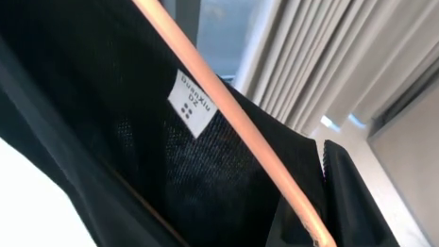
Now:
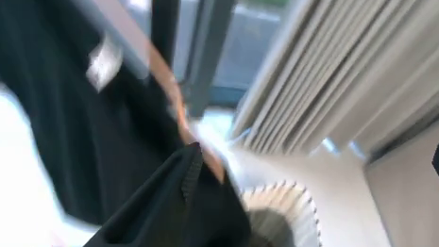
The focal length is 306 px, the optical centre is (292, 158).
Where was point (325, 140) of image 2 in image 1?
[323, 118]
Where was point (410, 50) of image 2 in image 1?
[405, 3]
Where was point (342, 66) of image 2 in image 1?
[334, 35]
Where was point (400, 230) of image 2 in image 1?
[418, 196]
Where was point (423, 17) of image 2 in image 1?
out of view
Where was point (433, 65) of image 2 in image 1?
[431, 15]
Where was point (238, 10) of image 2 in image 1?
out of view
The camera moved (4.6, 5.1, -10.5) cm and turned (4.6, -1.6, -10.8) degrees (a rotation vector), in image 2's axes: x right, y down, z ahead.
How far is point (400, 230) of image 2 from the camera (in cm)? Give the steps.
In image 1: (418, 196)
Lens distortion: small
Corrected for the turn = (418, 196) rotated by (-4.6, 1.6, 10.8) degrees = (418, 246)
Parallax in x = 418 - 400 = 18 px
Pixels from centre = 418 - 292 = 126 px
Depth = (focal length · move right - pixels from centre · move ahead) / parallax = (306 · 4.6 - 126 · (-10.5)) / 18 = (1407.6 - (-1323)) / 18 = 2730.6 / 18 = 151.7 cm
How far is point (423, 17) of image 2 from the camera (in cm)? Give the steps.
In image 1: out of view, so can't triangulate
Depth by eye ≈ 94.5 cm
